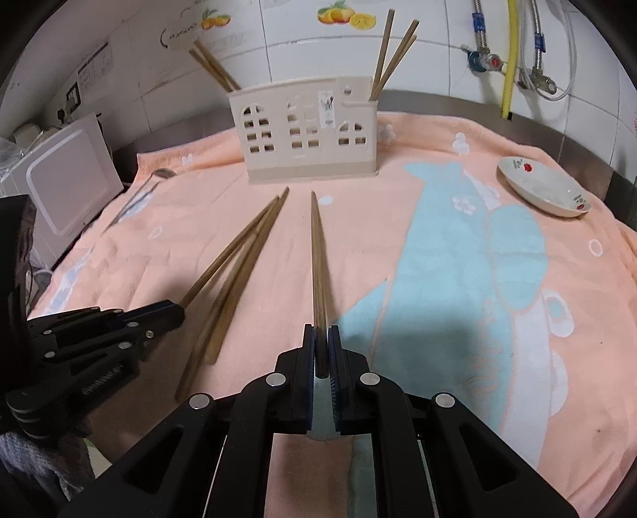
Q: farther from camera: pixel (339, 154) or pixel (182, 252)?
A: pixel (339, 154)
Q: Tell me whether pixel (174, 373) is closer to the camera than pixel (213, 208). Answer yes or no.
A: yes
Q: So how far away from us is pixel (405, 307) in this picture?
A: 6.7 in
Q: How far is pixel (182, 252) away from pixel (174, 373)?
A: 5.7 in
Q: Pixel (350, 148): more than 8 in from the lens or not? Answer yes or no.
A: yes
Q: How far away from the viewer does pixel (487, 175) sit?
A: 12.4 in
